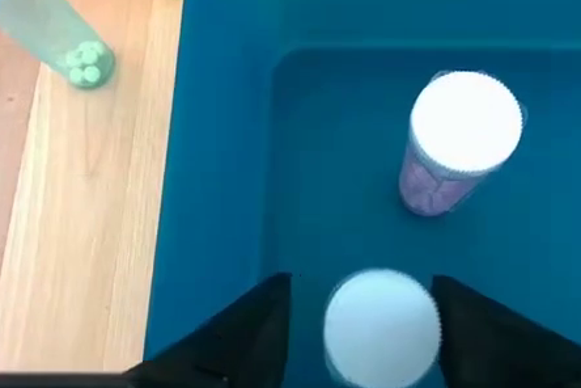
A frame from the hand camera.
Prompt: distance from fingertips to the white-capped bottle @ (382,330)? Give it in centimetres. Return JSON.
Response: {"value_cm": 1.5}

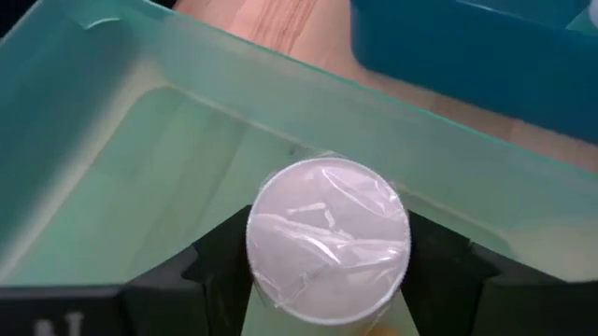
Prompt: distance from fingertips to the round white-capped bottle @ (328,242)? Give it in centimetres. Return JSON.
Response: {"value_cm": 2.8}

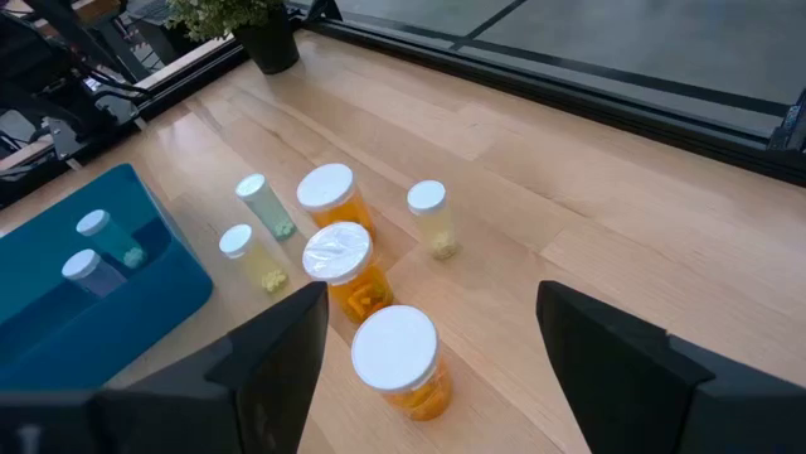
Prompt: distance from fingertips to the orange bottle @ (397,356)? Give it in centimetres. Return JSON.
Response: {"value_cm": 11.6}

